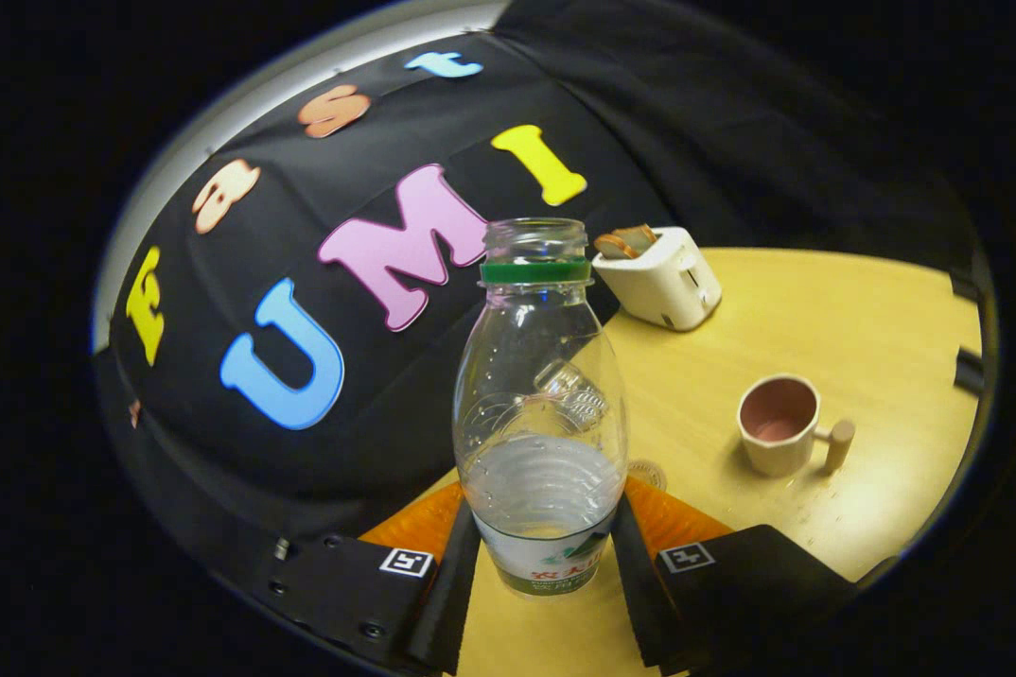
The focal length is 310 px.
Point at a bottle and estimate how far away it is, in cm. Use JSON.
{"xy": [537, 409], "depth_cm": 8.3}
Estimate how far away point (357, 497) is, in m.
0.60
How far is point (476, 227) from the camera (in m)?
0.65
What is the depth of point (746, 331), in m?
0.43
